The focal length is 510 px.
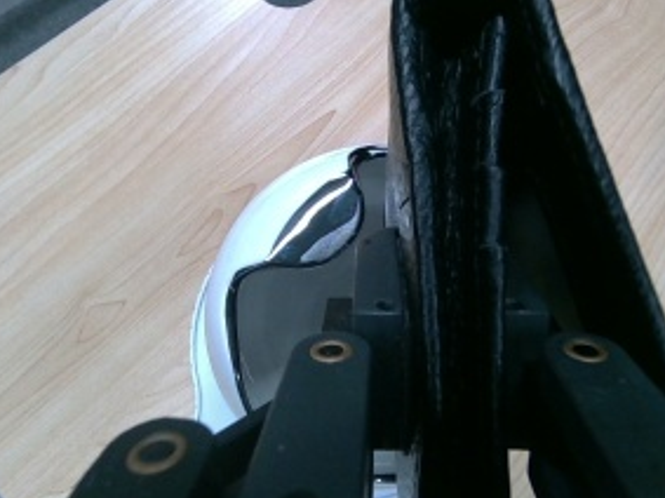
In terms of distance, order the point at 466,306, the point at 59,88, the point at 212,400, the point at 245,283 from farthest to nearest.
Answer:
the point at 59,88 → the point at 212,400 → the point at 245,283 → the point at 466,306

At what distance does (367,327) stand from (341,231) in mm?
93

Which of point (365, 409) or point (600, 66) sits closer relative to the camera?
point (365, 409)

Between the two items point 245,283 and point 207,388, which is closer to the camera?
point 245,283

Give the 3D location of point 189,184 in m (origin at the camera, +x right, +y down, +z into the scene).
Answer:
(-0.086, -0.039, 0.317)

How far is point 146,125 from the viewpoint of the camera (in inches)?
13.15

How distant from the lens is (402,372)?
0.08 metres

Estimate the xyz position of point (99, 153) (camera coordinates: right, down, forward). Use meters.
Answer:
(-0.143, -0.059, 0.328)

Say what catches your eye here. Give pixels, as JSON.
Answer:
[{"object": "wallet", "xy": [466, 196]}]

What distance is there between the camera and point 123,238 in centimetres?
30.7

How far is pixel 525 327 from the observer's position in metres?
0.08

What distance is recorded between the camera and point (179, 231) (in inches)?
12.06

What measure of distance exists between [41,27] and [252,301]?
1.23 metres

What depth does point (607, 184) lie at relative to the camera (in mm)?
82

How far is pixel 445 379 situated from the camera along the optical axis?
0.260 feet

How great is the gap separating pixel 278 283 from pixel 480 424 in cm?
10.6

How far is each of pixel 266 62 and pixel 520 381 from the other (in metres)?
0.32

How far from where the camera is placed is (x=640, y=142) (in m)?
0.31
